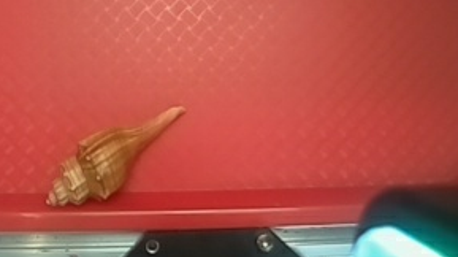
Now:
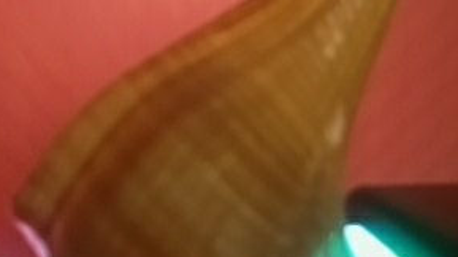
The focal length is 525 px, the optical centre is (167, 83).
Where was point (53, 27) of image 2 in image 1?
[85, 26]
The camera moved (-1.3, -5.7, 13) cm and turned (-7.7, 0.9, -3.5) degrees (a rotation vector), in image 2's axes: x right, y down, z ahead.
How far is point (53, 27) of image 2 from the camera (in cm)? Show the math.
In image 1: (85, 26)
Lens distortion: small
Corrected for the turn = (85, 26) rotated by (7.7, -0.9, 3.5) degrees = (80, -52)
Disparity in y = -52 - 27 = -79 px
Pixels from centre = -52 - 83 = -135 px
Depth = (focal length × move down - pixels from centre × move ahead) / disparity = (525 × (-5.7) - (-135) × 13) / (-79) = (-2992.5 - (-1755)) / (-79) = -1237.5 / (-79) = 15.7 cm
